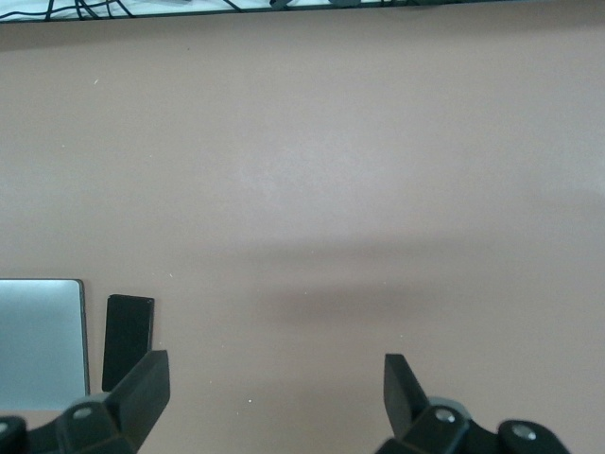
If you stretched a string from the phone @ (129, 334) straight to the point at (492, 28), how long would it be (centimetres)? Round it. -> roughly 71 cm
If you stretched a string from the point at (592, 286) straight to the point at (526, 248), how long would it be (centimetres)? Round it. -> roughly 11 cm
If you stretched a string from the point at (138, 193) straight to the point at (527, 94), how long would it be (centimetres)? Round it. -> roughly 60 cm
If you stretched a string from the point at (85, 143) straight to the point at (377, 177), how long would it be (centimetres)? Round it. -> roughly 45 cm
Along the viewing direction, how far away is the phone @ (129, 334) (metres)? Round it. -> roughly 0.57 m
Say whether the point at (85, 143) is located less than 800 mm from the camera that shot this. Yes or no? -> yes
